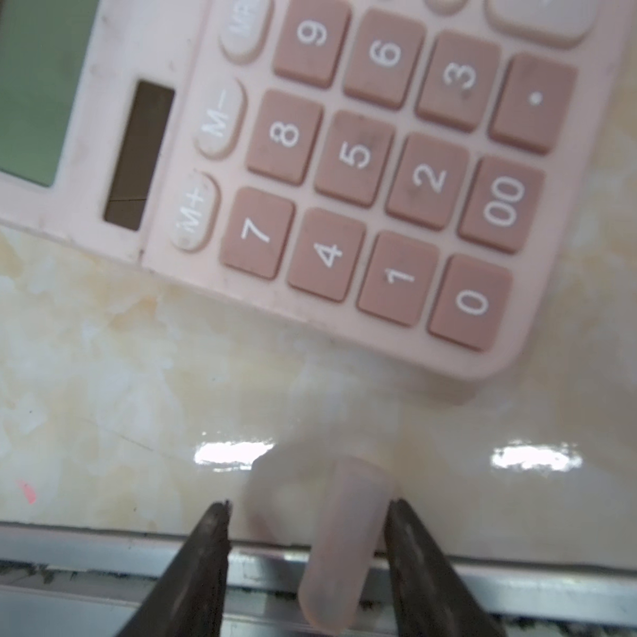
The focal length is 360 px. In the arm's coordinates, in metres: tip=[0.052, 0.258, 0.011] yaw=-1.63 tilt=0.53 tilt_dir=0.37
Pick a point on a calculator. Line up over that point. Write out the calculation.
Calculator: at (351, 165)
Spot straight below the gripper: (309, 508)
Offset right in the picture: about 0.014 m
Offset up in the picture: about 0.083 m
Picture right, in the arm's axes = (cos(yaw), sin(yaw)) = (cos(-1.63), sin(-1.63)) = (-0.059, -0.998)
Picture up, in the arm's axes = (-sin(yaw), cos(yaw)) = (0.998, -0.059)
Move = offset right * picture right + offset up * picture up = 0.014 * (-0.059, -0.998) + 0.083 * (0.998, -0.059) = (0.082, -0.019) m
Goal = tip + move = (0.052, 0.258) + (0.082, -0.019) = (0.134, 0.239) m
Distance to move = sqrt(0.082^2 + (-0.019)^2) = 0.084 m
Already lined up (within 0.02 m)? 0.084 >= 0.02, so no
